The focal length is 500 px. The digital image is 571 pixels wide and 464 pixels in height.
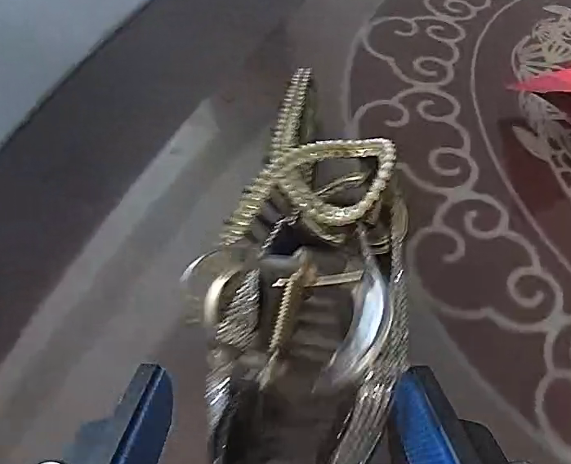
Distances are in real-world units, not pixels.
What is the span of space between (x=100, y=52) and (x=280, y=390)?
0.722 feet

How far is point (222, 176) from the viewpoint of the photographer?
192mm

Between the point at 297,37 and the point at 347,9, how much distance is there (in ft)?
0.109

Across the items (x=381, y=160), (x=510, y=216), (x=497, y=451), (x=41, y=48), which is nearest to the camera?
(x=497, y=451)

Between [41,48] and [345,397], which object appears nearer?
[345,397]

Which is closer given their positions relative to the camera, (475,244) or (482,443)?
(482,443)

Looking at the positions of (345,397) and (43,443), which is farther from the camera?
(43,443)

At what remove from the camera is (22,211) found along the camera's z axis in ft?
0.656

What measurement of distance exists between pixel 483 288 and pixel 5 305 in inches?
6.98

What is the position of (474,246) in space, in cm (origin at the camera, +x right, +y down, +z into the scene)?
(6.4, 0.5, 16.1)

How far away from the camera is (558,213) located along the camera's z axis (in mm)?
162

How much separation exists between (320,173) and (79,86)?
0.149 meters

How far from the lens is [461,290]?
0.154 metres

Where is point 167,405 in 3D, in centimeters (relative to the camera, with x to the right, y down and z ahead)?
(-2.8, 4.1, 11.3)

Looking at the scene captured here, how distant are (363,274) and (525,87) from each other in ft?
0.369

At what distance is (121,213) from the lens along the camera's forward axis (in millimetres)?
190

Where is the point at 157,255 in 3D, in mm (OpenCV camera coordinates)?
(-46, 8, 178)

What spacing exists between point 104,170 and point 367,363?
147 mm

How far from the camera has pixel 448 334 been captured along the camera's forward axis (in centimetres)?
14.8

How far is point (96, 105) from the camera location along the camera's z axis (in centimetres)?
22.7

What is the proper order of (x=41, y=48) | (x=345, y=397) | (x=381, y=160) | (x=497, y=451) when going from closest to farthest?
(x=497, y=451), (x=345, y=397), (x=381, y=160), (x=41, y=48)

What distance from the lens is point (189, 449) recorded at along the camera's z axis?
141mm

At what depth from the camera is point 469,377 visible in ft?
0.459
